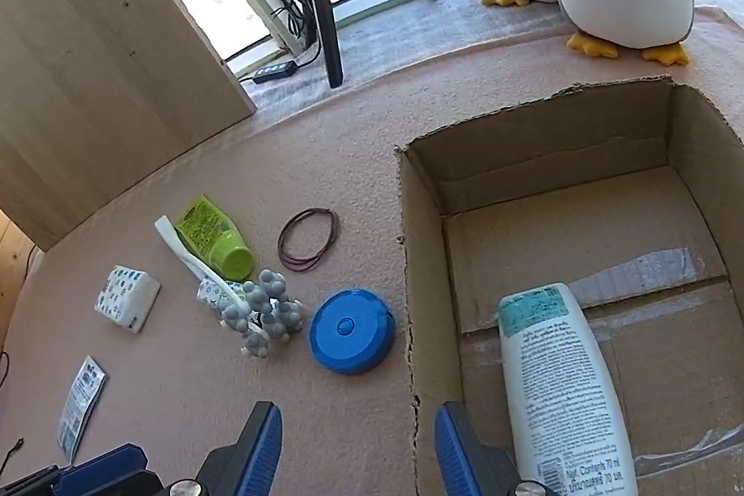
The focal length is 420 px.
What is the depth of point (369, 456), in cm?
20.5
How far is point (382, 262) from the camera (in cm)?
25.6
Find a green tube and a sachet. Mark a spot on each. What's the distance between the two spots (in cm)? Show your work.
Green tube: pixel (216, 236), depth ≈ 32.5 cm
Sachet: pixel (83, 416), depth ≈ 33.2 cm
Gap across the image ≈ 22.5 cm
Depth gap = 33.2 - 32.5 = 0.7 cm
Straight-line distance = √(gap across the image² + depth gap²) = √(22.5² + 0.7²) = 22.5 cm
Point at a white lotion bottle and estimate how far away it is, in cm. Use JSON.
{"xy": [563, 396], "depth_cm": 14.5}
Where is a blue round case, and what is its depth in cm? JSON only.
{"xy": [350, 331], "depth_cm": 22.9}
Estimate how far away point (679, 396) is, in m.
0.143
